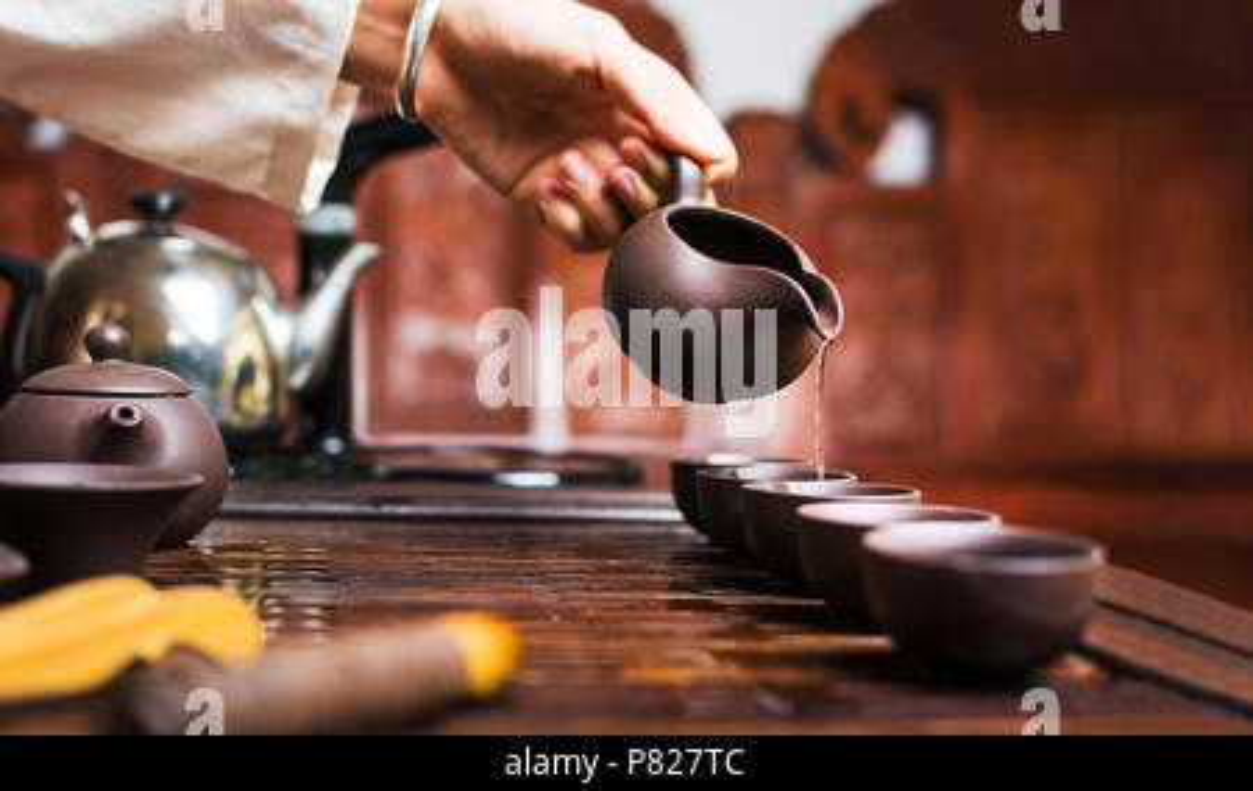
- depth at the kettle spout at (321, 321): 101.1 cm
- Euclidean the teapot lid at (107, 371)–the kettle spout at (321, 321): 35.8 cm
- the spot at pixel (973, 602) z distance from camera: 48.8 cm
